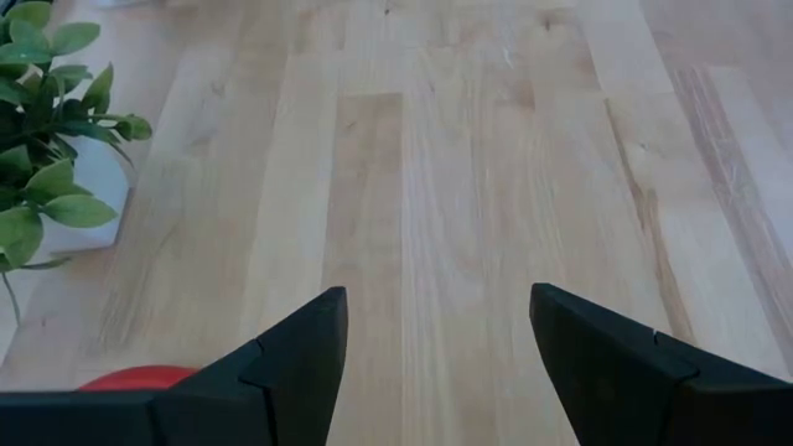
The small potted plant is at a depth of 7 in.
